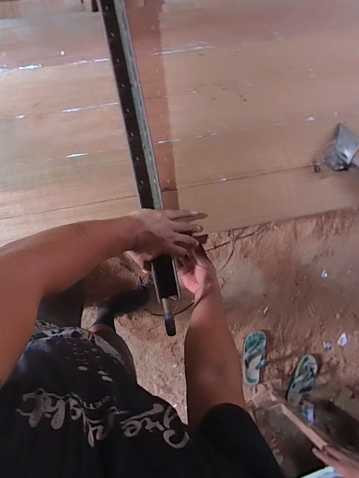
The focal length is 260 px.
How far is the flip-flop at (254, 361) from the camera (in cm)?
139.8
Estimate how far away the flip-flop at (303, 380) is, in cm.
140.7
